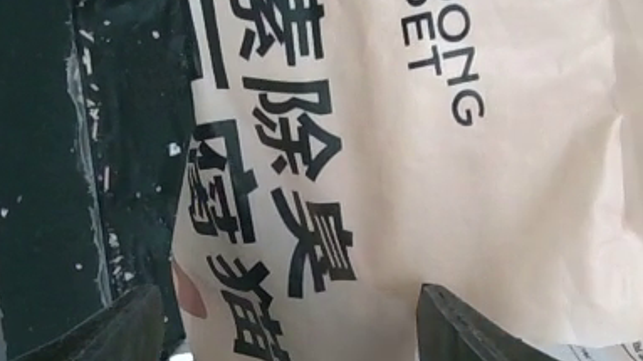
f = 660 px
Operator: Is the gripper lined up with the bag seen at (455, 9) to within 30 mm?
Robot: No.
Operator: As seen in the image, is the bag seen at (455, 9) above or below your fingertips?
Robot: Above.
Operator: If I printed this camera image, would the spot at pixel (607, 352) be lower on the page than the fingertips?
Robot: Yes.
